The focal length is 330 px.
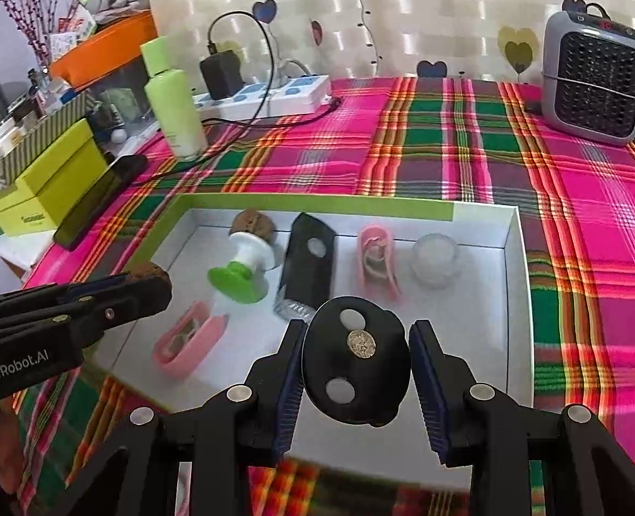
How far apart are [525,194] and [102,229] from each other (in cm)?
41.2

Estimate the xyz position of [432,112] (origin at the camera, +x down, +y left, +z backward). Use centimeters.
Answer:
(-16.0, -12.3, -32.4)

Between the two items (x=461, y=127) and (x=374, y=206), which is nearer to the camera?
(x=374, y=206)

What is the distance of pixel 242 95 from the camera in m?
0.408

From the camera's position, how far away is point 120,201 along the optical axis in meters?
0.348

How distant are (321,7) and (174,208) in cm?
38.9

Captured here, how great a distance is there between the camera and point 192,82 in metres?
0.552

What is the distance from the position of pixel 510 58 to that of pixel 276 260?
44.9 centimetres

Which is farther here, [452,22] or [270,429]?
[452,22]

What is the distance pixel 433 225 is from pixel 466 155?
0.113 m

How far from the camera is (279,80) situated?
402 millimetres

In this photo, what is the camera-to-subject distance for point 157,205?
31.9 cm

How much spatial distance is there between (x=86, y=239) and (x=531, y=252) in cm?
42.8

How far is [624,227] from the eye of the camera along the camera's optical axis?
168 millimetres

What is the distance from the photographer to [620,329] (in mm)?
127

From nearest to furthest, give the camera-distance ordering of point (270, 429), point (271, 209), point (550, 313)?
point (270, 429) < point (550, 313) < point (271, 209)

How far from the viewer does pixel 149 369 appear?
0.614ft

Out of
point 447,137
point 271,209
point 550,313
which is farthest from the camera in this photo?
point 447,137

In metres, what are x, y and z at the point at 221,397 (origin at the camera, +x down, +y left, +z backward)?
(0.036, 0.025, -0.078)

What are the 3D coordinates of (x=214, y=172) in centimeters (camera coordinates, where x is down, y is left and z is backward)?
(-8.9, 11.0, -33.1)

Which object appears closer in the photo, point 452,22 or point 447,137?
point 447,137

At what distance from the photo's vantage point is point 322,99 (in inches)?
15.43

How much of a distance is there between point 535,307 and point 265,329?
155 millimetres
